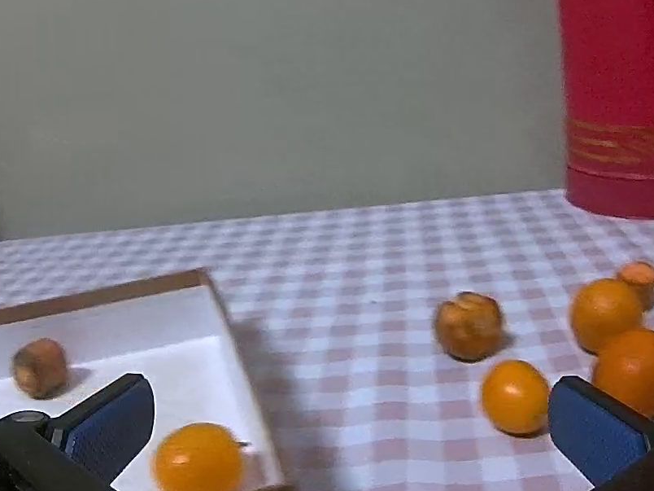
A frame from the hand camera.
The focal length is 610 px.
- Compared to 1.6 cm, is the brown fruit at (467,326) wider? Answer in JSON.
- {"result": true}
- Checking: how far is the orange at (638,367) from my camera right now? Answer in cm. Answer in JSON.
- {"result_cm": 22.1}
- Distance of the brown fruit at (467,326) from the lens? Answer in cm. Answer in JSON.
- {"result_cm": 29.8}
